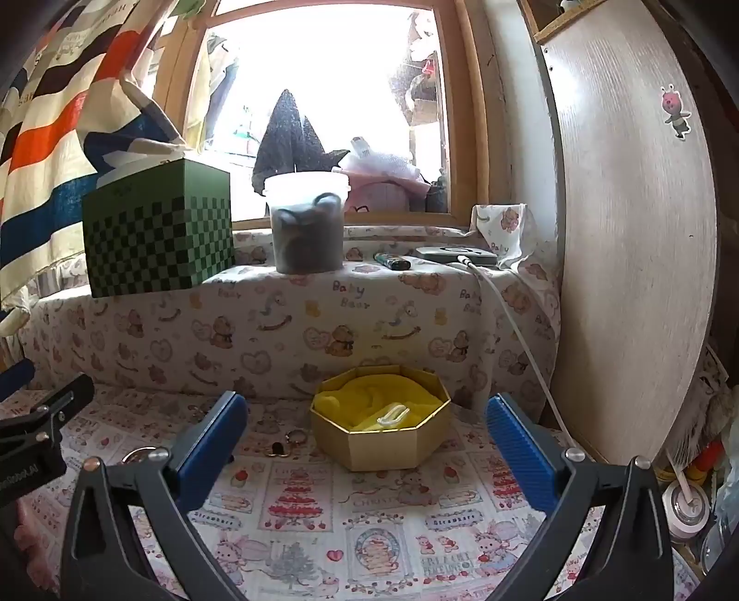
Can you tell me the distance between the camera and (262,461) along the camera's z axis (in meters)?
0.21

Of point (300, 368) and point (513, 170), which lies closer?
point (300, 368)

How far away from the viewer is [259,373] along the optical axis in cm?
29.3

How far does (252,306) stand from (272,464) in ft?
0.51

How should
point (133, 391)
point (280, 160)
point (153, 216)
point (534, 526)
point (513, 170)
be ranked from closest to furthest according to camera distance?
point (534, 526) < point (153, 216) < point (133, 391) < point (513, 170) < point (280, 160)

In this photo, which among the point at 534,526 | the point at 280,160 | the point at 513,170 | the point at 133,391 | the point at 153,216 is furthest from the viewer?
the point at 280,160

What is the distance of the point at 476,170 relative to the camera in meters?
0.39

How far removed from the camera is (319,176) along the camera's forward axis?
25.7 centimetres

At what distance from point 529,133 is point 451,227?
0.632 ft

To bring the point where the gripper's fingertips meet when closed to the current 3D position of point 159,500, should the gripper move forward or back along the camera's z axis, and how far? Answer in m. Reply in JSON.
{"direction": "back", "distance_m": 0.088}

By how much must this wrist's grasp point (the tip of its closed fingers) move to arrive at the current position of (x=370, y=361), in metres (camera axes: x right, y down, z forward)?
(0.002, 0.016, 0.172)

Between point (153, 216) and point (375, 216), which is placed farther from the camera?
point (375, 216)

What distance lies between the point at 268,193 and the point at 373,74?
126.4 cm

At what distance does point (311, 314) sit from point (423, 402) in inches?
5.39

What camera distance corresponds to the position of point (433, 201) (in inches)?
18.01

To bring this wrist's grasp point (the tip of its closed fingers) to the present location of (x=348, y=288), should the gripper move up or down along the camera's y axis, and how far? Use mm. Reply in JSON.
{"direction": "up", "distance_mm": 58}

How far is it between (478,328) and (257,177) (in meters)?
0.56

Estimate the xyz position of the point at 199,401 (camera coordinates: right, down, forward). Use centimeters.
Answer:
(-19.9, 10.6, 28.2)

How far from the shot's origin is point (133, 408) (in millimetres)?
242

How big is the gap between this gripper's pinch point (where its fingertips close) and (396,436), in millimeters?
81

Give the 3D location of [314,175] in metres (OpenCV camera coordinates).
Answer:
(-0.053, -0.135, 0.255)

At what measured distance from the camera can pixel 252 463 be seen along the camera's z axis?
204 millimetres

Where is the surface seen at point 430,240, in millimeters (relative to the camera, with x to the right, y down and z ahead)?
(87, -99, 376)

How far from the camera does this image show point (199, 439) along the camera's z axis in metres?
0.07

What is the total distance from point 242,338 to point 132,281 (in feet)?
0.48

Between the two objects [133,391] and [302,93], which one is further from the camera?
[302,93]

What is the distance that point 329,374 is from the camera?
0.30 m
